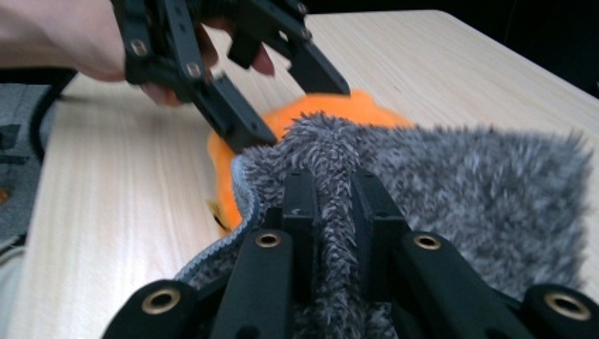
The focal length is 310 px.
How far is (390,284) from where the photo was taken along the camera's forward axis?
72 mm

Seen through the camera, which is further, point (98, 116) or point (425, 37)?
point (425, 37)

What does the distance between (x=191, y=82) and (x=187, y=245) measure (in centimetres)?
11.2

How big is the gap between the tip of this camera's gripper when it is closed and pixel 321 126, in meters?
0.031

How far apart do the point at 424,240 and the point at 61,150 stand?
0.283m

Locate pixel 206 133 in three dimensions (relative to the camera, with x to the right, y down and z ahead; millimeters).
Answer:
(-83, -32, 276)

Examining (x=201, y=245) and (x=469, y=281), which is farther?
(x=201, y=245)

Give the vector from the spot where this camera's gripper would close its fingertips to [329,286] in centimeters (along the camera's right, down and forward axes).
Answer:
(-0.1, 2.4, -3.3)

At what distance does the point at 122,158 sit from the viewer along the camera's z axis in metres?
0.245

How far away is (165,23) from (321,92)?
8.8 cm

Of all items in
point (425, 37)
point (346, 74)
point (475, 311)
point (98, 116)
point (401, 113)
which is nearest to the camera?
point (475, 311)

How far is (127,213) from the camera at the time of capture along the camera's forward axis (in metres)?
0.211

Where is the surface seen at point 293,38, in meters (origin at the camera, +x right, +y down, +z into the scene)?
(-0.003, -0.076, 0.179)

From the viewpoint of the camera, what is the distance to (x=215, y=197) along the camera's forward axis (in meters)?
0.228

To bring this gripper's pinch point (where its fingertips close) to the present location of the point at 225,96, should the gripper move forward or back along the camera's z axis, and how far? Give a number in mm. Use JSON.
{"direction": "forward", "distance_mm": 20}

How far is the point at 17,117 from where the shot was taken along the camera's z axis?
127.6cm

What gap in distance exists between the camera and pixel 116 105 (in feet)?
0.959

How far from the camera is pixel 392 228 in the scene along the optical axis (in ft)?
0.228

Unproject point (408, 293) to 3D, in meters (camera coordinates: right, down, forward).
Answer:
(0.022, 0.025, 0.061)

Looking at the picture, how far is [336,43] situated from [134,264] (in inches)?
14.78

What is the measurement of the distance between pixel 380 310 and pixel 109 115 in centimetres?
29.5

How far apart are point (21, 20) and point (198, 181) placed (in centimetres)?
14.6

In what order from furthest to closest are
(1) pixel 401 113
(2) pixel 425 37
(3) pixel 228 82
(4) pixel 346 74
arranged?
(2) pixel 425 37 > (4) pixel 346 74 > (1) pixel 401 113 > (3) pixel 228 82

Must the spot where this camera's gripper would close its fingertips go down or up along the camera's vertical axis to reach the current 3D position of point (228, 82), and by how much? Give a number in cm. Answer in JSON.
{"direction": "up", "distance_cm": 4.5}

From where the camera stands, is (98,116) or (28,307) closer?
(28,307)

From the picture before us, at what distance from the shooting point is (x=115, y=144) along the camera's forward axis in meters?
0.255

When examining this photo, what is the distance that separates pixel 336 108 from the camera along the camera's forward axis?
0.165 meters
